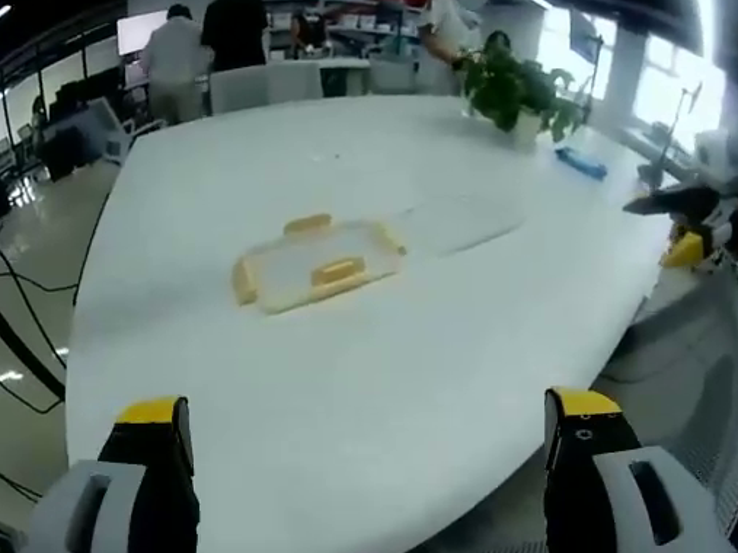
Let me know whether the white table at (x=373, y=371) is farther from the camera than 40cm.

No

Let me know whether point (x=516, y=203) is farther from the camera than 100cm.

No

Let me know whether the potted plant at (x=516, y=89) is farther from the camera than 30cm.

Yes

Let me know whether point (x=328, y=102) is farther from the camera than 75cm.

Yes

